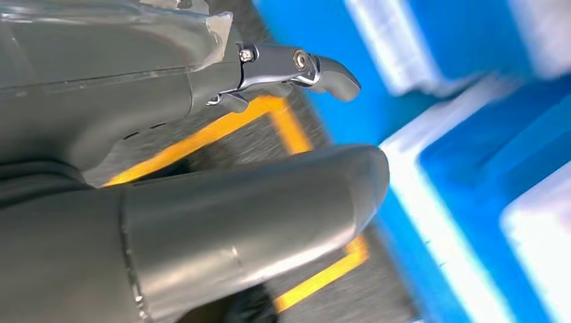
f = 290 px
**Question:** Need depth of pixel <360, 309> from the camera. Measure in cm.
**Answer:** 74.4

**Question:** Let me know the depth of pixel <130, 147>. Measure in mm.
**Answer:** 630

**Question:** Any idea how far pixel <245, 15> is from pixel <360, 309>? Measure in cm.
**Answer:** 75.7

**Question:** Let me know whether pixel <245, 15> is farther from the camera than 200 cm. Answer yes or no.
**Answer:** no

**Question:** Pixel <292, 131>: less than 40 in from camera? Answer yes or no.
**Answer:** yes

